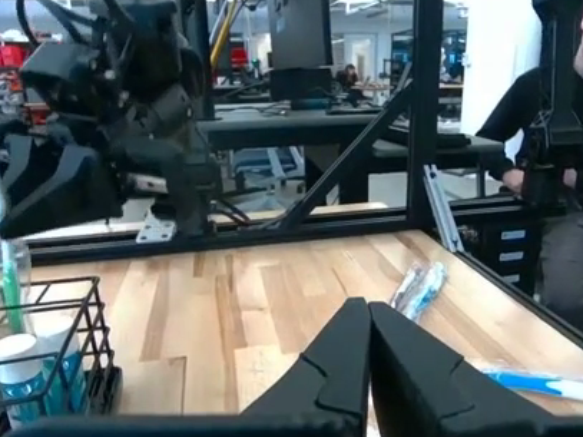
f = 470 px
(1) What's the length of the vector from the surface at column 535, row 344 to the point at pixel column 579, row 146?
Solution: Approximately 42.7 cm.
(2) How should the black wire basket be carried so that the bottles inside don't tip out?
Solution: Keep it upright and level
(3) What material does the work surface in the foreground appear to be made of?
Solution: Light-coloured wood
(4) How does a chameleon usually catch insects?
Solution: It shoots out its long, sticky tongue to grab them.
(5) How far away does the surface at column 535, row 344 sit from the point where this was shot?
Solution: Approximately 41.5 cm.
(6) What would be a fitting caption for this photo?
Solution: Robot gripper over a workbench
